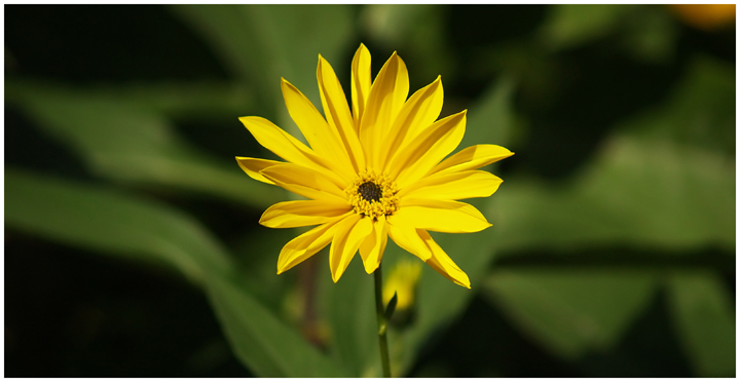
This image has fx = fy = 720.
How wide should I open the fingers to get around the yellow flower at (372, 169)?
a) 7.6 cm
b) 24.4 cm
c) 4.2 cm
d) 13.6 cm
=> a) 7.6 cm
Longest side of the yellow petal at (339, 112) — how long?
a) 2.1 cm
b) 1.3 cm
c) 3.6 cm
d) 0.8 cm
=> c) 3.6 cm
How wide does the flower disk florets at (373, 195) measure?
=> 1.5 cm
